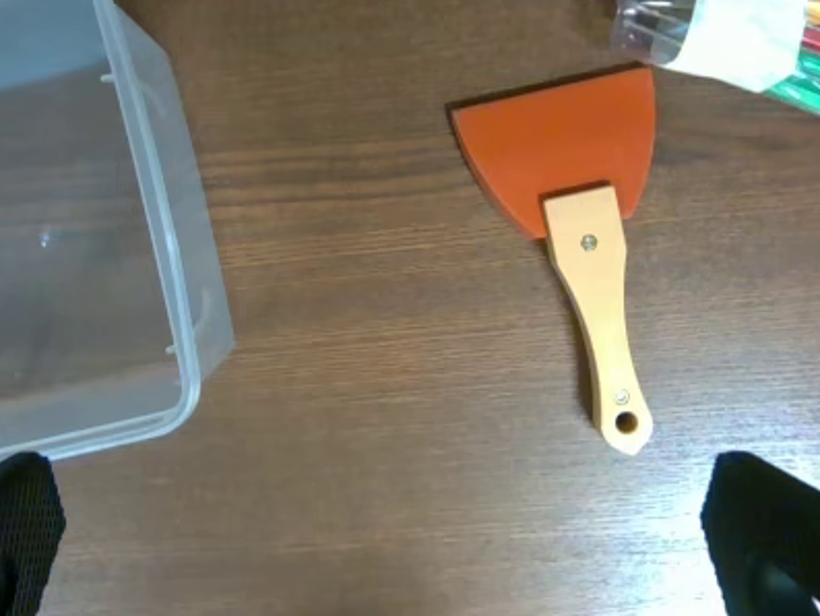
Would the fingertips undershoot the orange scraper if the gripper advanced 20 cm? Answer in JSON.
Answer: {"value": true}
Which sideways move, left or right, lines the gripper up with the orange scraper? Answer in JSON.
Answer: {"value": "right"}
